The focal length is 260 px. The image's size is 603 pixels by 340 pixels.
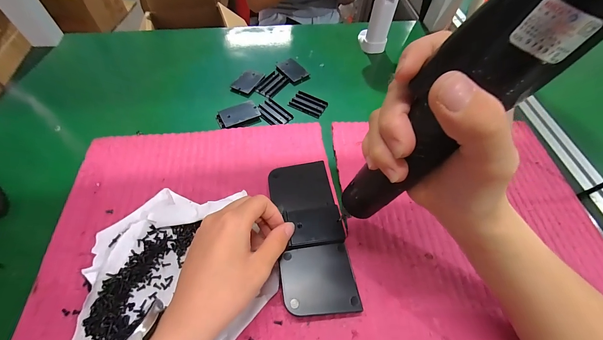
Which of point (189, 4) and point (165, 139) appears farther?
point (189, 4)

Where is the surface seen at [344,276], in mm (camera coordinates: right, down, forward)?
(42, 104, 259)

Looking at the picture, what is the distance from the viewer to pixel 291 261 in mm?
261

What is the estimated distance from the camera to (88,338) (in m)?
0.233

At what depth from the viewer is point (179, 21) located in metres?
1.023

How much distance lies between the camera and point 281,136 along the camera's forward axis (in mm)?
376

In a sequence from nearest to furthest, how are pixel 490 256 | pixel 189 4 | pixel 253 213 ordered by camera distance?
pixel 490 256 < pixel 253 213 < pixel 189 4

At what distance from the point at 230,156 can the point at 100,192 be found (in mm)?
156

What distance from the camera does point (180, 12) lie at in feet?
3.281

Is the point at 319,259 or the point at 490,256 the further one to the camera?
the point at 319,259

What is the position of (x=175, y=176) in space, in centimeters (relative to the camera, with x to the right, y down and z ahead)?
(-15.9, 0.8, 33.1)

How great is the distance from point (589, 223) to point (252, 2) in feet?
2.682

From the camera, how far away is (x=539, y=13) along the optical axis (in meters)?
0.093

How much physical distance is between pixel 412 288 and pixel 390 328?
0.045 metres

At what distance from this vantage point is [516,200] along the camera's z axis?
33.3 centimetres

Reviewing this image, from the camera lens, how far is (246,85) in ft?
1.404

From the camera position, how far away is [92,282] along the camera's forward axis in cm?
25.2

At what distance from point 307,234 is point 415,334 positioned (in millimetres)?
137

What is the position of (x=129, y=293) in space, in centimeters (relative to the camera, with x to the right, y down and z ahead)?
(-16.6, 11.9, 25.4)

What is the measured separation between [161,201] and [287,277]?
17.0 cm

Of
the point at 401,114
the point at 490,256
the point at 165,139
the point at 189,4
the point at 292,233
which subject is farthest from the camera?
the point at 189,4

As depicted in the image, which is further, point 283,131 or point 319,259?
point 283,131

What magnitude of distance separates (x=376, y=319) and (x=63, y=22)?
2.126 meters
